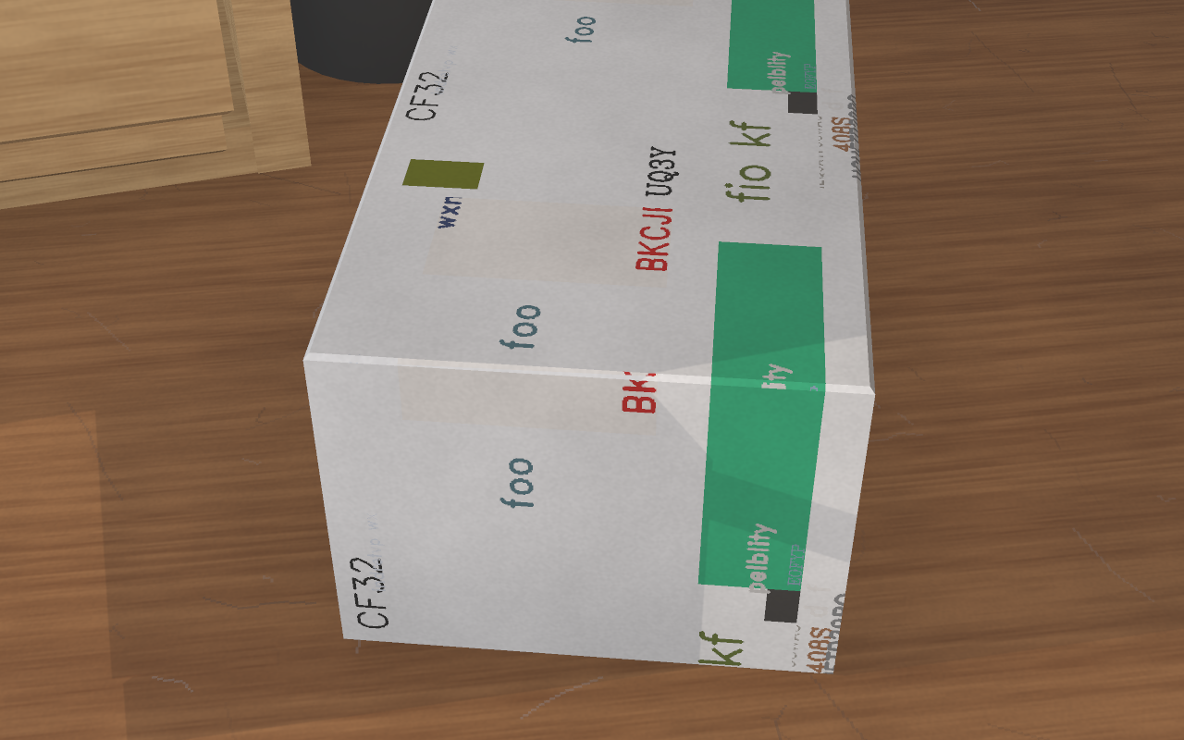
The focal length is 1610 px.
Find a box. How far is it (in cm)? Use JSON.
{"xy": [604, 338], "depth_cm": 23.5}
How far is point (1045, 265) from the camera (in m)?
0.355
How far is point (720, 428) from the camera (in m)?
0.234
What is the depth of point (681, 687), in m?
0.265
